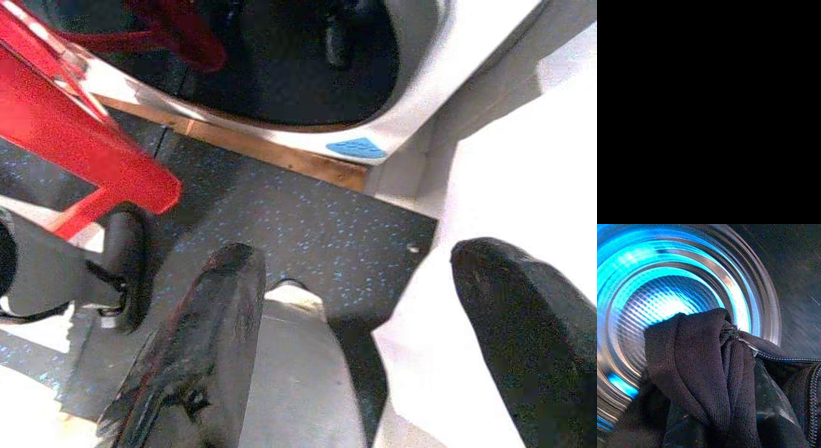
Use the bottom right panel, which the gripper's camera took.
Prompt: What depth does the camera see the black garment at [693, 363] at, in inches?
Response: 2.3 inches.

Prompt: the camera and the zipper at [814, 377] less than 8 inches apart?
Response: Yes.

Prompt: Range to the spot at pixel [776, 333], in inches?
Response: 17.7 inches.

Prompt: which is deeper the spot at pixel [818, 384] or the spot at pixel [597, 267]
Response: The spot at pixel [597, 267].

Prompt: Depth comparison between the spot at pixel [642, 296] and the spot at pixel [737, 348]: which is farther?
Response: The spot at pixel [642, 296].

